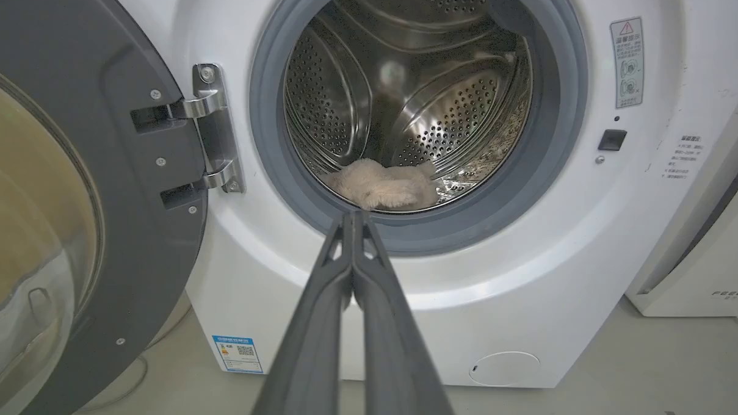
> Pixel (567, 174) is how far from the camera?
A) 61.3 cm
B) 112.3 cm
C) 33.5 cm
C
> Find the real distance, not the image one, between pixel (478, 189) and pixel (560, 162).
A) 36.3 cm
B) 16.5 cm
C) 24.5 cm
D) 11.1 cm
D
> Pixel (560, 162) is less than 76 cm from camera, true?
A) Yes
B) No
A
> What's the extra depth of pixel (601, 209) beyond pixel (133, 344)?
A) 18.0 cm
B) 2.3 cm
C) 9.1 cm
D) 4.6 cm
D
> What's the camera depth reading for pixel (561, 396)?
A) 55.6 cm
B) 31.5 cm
A
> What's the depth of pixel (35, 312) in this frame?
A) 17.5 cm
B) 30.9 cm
A
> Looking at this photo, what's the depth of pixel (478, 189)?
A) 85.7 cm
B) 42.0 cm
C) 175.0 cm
B
